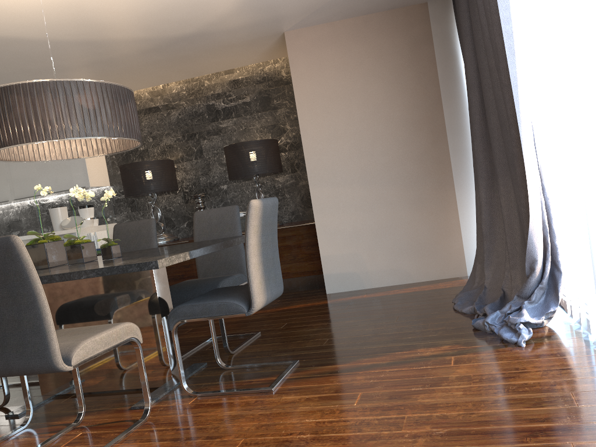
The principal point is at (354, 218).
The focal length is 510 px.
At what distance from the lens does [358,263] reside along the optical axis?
191 inches

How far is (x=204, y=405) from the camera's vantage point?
2.52 metres

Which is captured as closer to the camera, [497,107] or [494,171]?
[497,107]

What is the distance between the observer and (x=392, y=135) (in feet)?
15.5

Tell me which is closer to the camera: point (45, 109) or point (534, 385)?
point (534, 385)

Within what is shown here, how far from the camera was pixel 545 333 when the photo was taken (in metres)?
2.79

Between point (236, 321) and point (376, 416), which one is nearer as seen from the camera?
point (376, 416)

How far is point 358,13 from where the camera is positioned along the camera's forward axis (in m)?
4.60

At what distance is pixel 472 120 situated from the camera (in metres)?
3.70

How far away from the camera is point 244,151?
5341mm

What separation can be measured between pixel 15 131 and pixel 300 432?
6.63 feet

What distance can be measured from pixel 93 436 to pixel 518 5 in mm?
3081

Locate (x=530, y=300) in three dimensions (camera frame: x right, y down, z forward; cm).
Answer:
(99, 46, 289)

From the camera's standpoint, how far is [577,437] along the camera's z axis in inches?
67.2

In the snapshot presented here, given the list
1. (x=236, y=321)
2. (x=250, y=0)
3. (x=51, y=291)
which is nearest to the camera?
(x=51, y=291)

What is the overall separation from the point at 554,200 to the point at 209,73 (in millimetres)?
4319

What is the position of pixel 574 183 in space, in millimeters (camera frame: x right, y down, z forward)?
(1039, -167, 2420)

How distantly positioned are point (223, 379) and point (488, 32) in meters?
2.57

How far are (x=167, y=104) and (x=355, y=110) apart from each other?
2.68m

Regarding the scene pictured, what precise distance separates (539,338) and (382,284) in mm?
2217

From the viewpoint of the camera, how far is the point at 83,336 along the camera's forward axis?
7.28ft

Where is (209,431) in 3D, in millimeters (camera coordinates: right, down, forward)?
(-625, 920, 2211)

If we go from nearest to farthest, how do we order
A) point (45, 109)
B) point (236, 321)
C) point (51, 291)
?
point (45, 109) < point (51, 291) < point (236, 321)
